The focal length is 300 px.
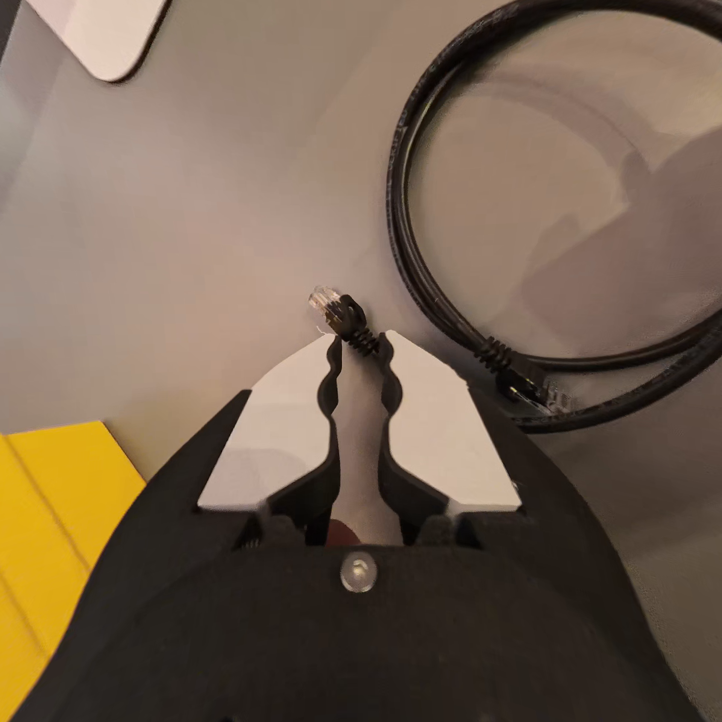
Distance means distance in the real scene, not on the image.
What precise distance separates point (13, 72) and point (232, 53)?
194mm

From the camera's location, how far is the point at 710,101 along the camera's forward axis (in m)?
0.101

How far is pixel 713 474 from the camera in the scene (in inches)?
4.32

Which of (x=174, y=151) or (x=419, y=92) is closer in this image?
(x=419, y=92)

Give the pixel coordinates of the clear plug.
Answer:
(324, 302)

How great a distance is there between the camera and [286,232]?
15.7 centimetres

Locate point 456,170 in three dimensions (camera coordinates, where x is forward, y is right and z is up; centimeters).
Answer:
(12.8, 4.1, 8.1)

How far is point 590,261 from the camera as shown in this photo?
0.116m

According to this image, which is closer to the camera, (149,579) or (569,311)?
(149,579)

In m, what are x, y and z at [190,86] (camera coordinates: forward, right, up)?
(0.168, -0.094, 0.152)

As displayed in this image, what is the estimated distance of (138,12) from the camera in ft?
0.558

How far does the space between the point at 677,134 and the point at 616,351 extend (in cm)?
7.6

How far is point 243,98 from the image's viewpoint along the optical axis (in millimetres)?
158

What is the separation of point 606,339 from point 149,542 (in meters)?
0.153

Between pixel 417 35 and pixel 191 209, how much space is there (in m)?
0.140

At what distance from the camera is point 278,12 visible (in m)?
0.147

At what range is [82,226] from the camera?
8.17 inches

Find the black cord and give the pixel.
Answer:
[406, 219]

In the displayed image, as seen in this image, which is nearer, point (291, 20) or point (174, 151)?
point (291, 20)
